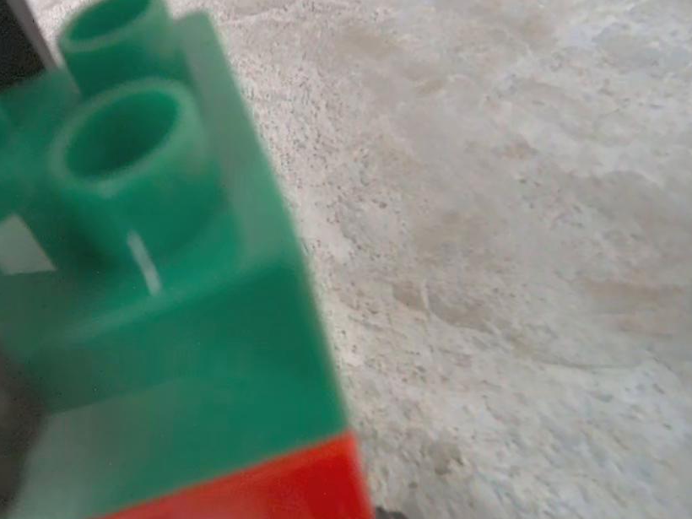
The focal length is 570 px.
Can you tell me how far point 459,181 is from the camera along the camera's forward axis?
0.163m

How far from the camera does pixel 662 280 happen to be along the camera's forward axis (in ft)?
0.468

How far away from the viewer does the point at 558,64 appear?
183mm

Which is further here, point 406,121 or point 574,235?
point 406,121

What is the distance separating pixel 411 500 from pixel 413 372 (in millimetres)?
25

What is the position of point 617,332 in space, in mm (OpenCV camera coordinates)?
(53, 13, 137)

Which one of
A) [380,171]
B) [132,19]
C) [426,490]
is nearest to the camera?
[132,19]

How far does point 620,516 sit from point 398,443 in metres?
0.038

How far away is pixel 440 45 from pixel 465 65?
0.042 feet

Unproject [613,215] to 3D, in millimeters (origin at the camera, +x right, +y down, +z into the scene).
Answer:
(60, -10, 153)

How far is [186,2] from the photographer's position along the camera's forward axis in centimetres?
23.6

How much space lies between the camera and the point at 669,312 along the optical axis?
13.8cm

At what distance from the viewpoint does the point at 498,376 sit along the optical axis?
133 millimetres

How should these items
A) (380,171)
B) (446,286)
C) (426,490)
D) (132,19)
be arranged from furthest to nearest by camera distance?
(380,171), (446,286), (426,490), (132,19)

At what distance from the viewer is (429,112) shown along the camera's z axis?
0.179 m

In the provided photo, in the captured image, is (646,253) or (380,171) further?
(380,171)

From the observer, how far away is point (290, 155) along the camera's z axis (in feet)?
0.577

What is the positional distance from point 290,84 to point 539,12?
0.265 ft

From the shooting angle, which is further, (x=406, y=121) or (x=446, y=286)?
(x=406, y=121)

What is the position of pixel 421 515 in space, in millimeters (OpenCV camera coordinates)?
(12, 45, 119)

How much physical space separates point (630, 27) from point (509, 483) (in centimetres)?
13.2

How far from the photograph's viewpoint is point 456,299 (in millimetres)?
144

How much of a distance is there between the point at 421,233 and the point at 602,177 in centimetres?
4.5
